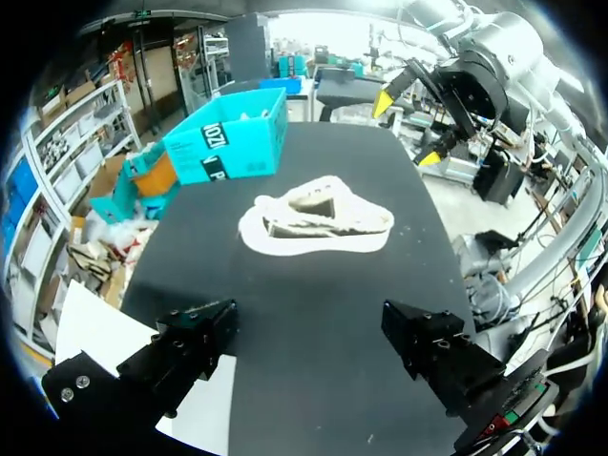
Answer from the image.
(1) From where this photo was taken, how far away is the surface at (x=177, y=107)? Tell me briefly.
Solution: Maybe 8 ft.
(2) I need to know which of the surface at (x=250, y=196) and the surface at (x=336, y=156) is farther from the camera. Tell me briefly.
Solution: The surface at (x=336, y=156).
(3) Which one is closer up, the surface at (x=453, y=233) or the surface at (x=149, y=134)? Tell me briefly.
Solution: Should be the surface at (x=453, y=233).
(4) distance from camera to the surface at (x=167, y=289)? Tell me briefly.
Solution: 1 ft.
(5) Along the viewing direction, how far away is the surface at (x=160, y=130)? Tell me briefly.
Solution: I'd say 6 ft.
